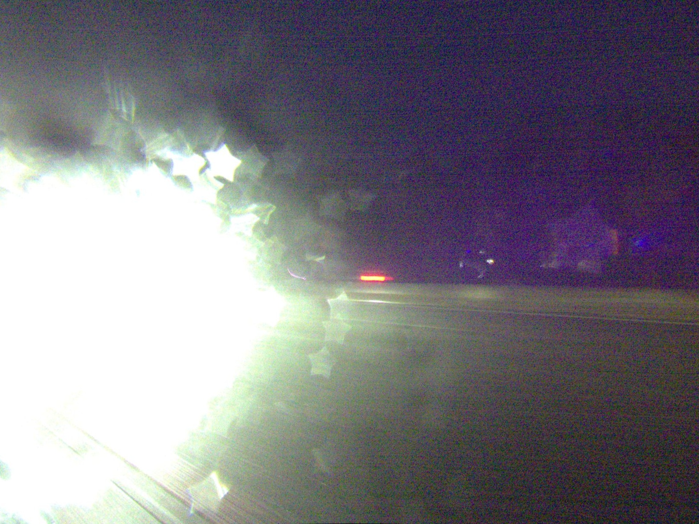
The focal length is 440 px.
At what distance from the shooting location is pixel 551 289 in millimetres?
13272

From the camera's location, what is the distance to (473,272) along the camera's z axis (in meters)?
63.4

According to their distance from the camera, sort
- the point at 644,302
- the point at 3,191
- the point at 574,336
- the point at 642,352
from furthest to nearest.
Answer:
the point at 644,302, the point at 574,336, the point at 642,352, the point at 3,191

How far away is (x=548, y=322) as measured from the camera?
10.8 m

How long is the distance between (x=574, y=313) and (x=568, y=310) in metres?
0.19

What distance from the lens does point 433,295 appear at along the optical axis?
15909 millimetres

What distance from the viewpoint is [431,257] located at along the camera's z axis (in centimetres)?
6560

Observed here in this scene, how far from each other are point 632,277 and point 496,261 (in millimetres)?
51967

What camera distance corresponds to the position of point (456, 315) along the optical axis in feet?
42.5

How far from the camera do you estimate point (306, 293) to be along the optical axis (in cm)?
2042

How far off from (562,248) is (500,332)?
42082mm

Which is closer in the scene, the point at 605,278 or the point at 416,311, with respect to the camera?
the point at 605,278

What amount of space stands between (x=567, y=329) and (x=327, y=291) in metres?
11.5

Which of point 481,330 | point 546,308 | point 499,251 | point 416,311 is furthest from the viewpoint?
point 499,251

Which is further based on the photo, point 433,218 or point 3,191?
point 433,218

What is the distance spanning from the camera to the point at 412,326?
35.4 feet

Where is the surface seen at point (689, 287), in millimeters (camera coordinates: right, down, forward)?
(8595, 622, 10885)

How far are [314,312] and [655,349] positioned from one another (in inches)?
377

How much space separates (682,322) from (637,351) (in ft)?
14.7

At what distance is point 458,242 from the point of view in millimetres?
73956

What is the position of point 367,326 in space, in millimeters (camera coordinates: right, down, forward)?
(451, 1573, 10967)

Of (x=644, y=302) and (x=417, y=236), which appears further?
(x=417, y=236)

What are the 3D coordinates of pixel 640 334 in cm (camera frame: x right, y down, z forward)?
(603, 146, 895)
